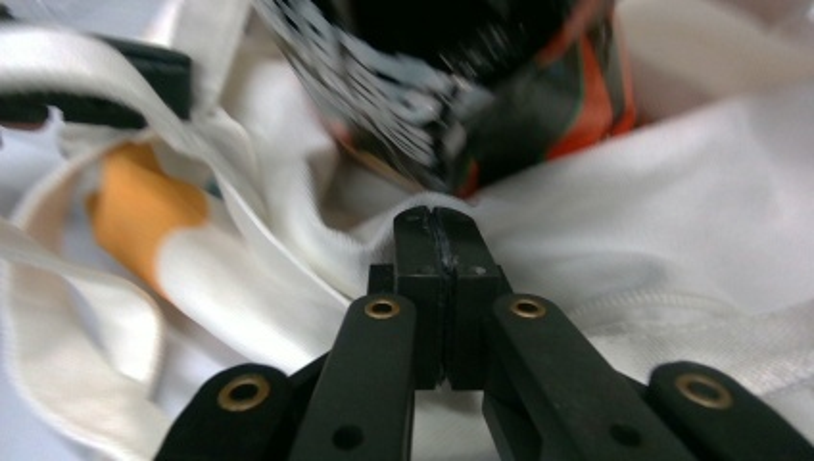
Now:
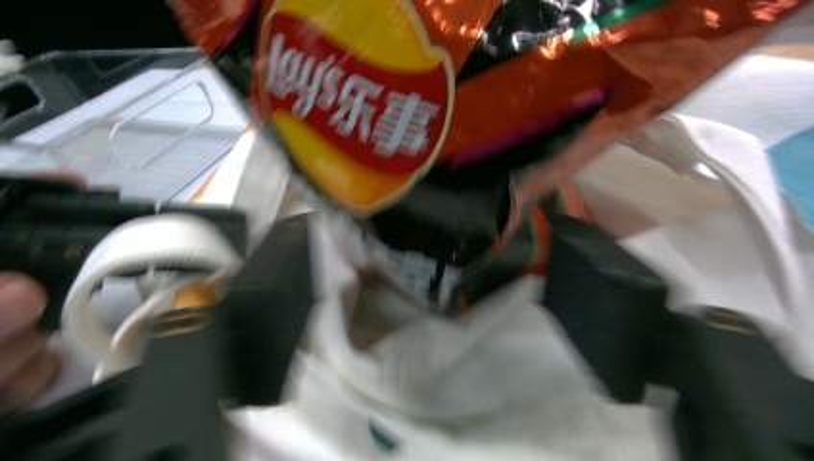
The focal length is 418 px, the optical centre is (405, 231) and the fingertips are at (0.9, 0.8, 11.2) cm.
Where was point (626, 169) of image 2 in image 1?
[678, 38]
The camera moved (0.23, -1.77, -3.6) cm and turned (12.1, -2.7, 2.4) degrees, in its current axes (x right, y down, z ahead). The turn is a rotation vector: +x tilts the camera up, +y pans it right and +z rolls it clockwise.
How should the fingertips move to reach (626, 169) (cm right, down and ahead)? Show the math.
In image 1: (678, 38)
Lens distortion: small
With the camera's turn undone = (678, 38) rotated by (-12.1, 2.7, -2.4) degrees = (679, 122)
Disparity in x = 679 - 626 = 53 px
Pixels from centre = 679 - 405 = 274 px
Depth = (focal length * move right - pixels from centre * move ahead) / disparity = (418 * 0.23 - 274 * (-3.6)) / 53 = (96.14 - (-986.4)) / 53 = 1082.54 / 53 = 20.4 cm
Right of the camera = (x - centre x) * depth / focal length = (626 - 405) * 20.4 / 418 = 10.8 cm
Down from the camera = (y - centre y) * depth / focal length = (169 - 231) * 20.4 / 418 = -3.0 cm
Offset = (right, down, depth) - fingertips = (10.8, -3.0, 20.4) - (0.9, 0.8, 11.2) = (9.9, -3.8, 9.2) cm
Between the fingers? no
